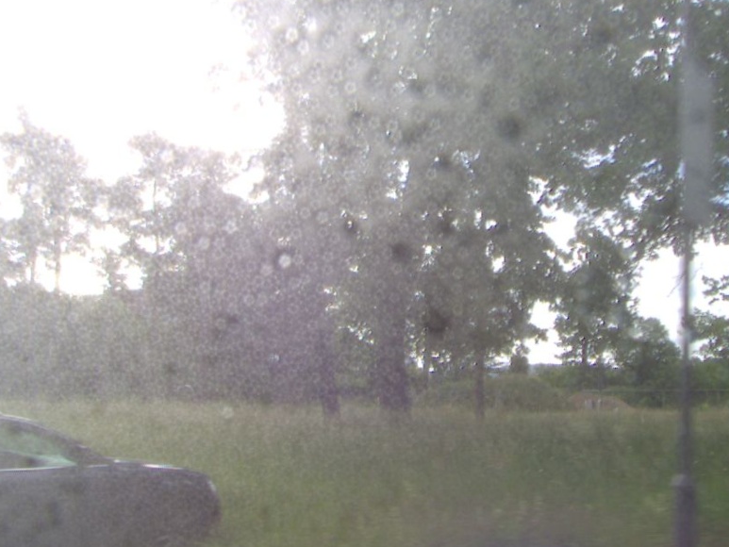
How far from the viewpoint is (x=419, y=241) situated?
34.6 m

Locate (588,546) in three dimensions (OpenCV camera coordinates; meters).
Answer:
(1.41, 1.65, 5.70)

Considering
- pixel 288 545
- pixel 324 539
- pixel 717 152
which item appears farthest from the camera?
pixel 324 539

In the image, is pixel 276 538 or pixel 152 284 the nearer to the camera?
pixel 276 538

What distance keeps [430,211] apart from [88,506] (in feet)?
91.9

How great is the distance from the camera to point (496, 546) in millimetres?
5605

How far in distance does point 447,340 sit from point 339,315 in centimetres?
420

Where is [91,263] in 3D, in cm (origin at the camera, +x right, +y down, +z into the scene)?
(-2000, -63, 6834)

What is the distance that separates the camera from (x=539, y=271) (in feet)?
104

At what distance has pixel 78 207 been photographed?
66.2m

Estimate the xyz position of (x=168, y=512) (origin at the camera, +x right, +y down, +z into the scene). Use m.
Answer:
(-1.69, 1.97, 7.76)

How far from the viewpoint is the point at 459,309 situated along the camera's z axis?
37014mm

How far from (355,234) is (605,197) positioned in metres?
13.7

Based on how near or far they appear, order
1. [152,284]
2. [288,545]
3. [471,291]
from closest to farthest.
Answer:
[288,545] < [471,291] < [152,284]

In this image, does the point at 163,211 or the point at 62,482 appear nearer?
the point at 62,482

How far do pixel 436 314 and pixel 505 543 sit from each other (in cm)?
2479

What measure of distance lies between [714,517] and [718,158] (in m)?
2.11

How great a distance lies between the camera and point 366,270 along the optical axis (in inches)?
1234

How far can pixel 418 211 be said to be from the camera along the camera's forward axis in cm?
3243

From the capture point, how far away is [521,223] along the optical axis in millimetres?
30217

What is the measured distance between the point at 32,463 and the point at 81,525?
69 cm

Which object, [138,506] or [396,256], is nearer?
[138,506]

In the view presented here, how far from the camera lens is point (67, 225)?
77064mm
